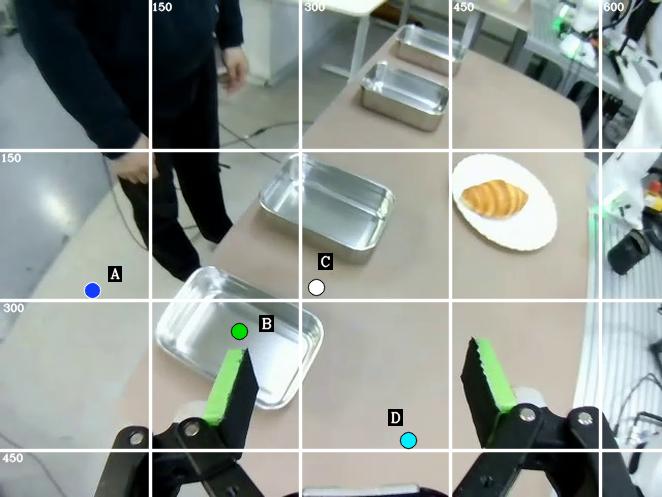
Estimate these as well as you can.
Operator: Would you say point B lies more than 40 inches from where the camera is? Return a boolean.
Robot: False
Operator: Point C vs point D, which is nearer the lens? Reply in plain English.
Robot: From the camera's viewpoint, the closer of point C and point D is point D.
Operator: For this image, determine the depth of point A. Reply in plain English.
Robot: Point A appears at a camera distance of 55.0 inches.
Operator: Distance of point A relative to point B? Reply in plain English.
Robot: The Euclidean distance from point B to point A measures 50.8 inches.
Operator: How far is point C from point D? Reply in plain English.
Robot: The Euclidean distance from point C to point D measures 9.6 inches.
